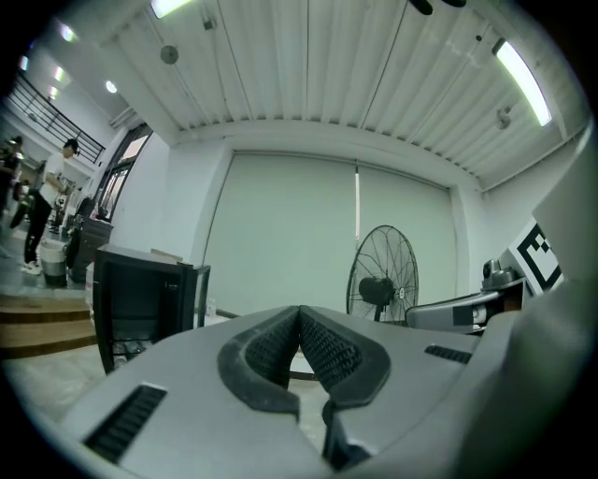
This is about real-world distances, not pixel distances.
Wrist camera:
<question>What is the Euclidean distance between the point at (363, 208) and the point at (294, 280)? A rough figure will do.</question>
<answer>1.2m.</answer>
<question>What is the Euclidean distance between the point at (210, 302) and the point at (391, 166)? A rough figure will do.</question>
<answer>3.1m.</answer>
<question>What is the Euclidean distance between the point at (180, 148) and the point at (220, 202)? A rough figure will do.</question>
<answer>1.4m.</answer>
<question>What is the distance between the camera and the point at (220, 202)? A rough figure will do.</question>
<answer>1.8m.</answer>
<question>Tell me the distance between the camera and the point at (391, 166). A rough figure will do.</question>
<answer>1.8m.</answer>
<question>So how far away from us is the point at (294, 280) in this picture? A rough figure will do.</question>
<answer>1.6m.</answer>
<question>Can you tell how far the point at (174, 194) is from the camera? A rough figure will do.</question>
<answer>1.6m.</answer>
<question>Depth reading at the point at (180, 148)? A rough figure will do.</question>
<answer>1.8m.</answer>
